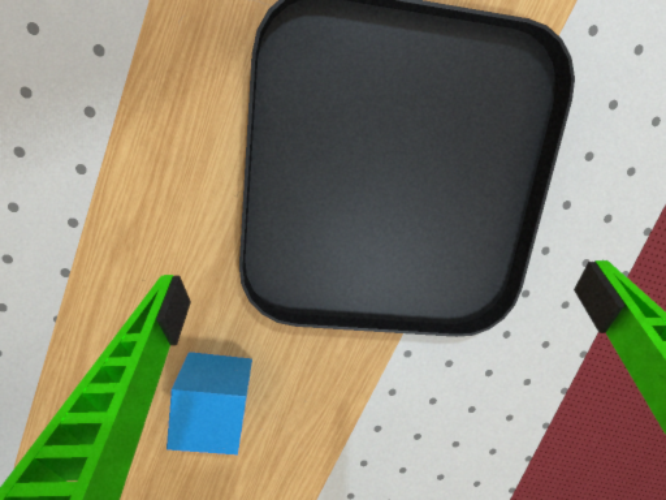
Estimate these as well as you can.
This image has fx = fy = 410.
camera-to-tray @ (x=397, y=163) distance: 12.4 inches
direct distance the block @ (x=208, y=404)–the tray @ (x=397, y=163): 9.0 inches
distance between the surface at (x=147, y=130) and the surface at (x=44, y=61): 3.0 inches
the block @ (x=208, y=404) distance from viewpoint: 11.8 inches
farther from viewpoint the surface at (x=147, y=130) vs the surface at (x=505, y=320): the surface at (x=505, y=320)
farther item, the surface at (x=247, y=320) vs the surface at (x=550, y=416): the surface at (x=550, y=416)
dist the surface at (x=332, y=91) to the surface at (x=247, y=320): 7.6 inches
